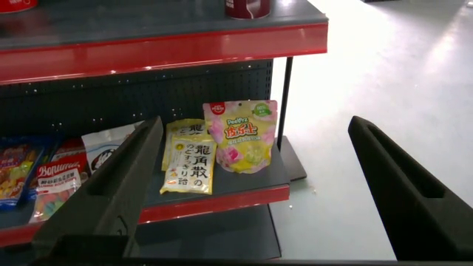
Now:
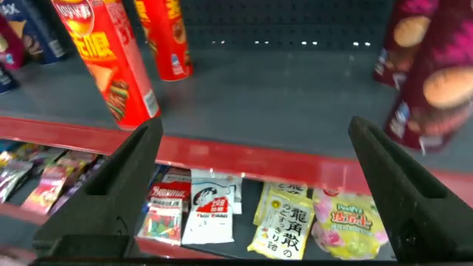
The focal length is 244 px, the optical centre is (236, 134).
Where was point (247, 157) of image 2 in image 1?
[104, 48]
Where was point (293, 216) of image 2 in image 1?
[198, 151]
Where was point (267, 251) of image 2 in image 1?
[179, 187]
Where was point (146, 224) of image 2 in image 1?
[39, 207]
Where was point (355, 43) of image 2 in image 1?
out of view
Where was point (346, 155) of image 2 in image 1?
[194, 28]
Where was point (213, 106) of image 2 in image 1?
[64, 22]
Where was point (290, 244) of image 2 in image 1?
[198, 175]
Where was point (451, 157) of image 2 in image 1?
[271, 17]
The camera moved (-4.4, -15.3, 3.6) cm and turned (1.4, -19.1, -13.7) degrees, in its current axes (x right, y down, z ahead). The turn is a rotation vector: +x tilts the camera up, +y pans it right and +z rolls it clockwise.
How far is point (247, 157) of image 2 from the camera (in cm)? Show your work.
In image 1: (104, 48)
Lens distortion: small
Corrected for the turn = (104, 48) rotated by (-1.4, 19.1, 13.7) degrees = (216, 46)
Disparity in y = 46 - 157 = -111 px
Pixels from centre = 46 - 134 = -88 px
Depth = (focal length * move down - pixels from centre * move ahead) / disparity = (244 * (-15.3) - (-88) * 3.6) / (-111) = (-3733.2 - (-316.8)) / (-111) = -3416.4 / (-111) = 30.8 cm
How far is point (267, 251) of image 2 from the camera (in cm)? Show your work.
In image 1: (179, 187)
Lens distortion: small
Corrected for the turn = (179, 187) rotated by (-1.4, 19.1, 13.7) degrees = (249, 187)
Disparity in y = 187 - 251 = -64 px
Pixels from centre = 187 - 134 = 53 px
Depth = (focal length * move down - pixels from centre * move ahead) / disparity = (244 * (-15.3) - 53 * 3.6) / (-64) = (-3733.2 - 190.8) / (-64) = -3924 / (-64) = 61.3 cm
